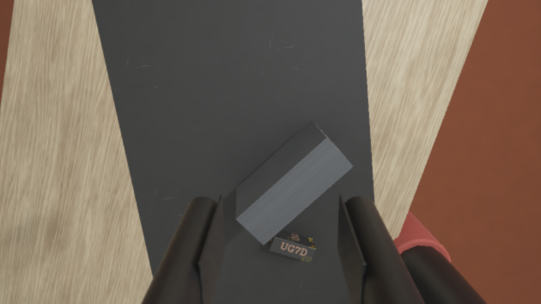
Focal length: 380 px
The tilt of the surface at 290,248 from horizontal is 0 deg.
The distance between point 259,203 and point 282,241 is 102 mm.
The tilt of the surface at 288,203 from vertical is 90 deg.
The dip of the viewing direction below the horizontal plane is 72 deg.
